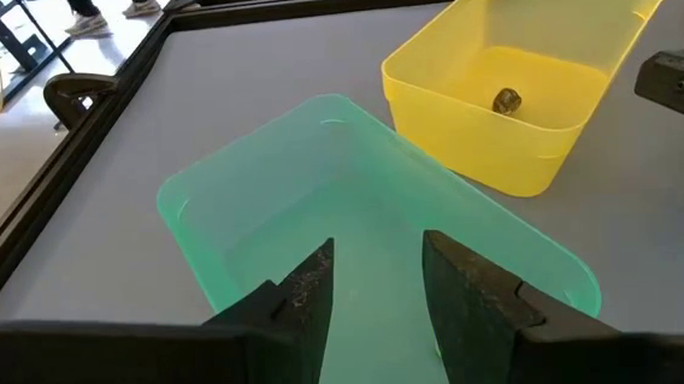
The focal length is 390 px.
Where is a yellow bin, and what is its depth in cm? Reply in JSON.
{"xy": [524, 47], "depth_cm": 34.9}
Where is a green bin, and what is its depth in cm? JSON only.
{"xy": [247, 192], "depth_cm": 25.1}
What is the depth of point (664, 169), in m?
0.248
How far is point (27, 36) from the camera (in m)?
2.432
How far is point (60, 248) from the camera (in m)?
0.284
